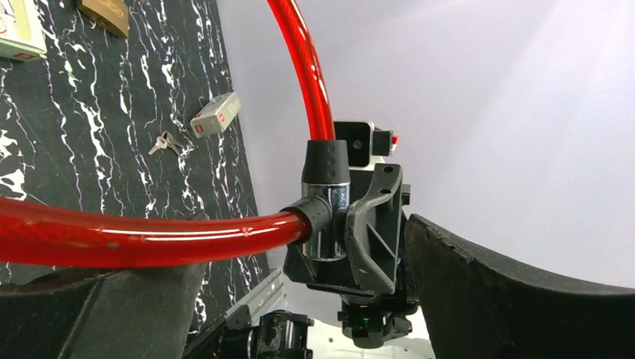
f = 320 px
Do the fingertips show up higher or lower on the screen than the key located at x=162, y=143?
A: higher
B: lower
B: lower
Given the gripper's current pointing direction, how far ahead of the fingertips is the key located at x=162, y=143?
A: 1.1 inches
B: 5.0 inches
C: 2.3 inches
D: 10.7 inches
D: 10.7 inches
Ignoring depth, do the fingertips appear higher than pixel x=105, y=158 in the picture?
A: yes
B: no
B: no
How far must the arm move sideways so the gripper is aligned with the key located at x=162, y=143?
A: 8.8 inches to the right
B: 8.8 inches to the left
B: 8.8 inches to the left
